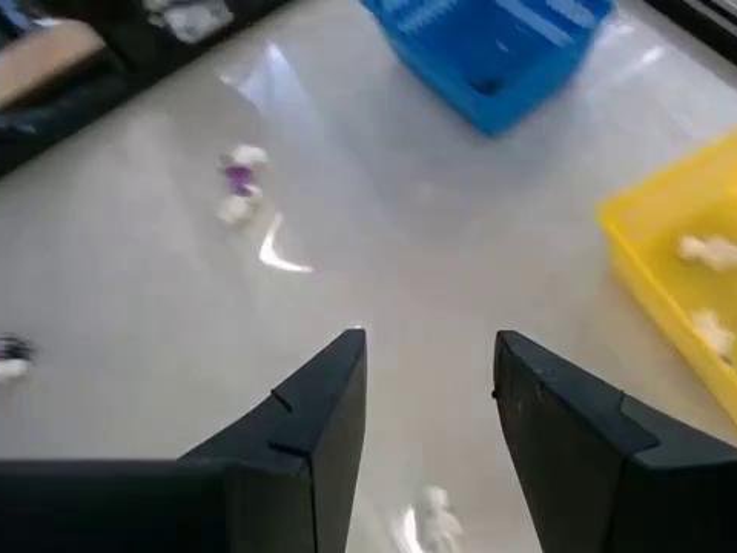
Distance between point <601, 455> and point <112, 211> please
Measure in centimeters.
I'd say 44.5 centimeters.

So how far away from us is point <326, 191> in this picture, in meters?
Looks like 0.380 meters.

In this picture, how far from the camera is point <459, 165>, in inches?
I'd estimate 14.1 inches.

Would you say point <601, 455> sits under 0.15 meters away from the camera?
Yes

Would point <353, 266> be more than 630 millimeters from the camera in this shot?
No

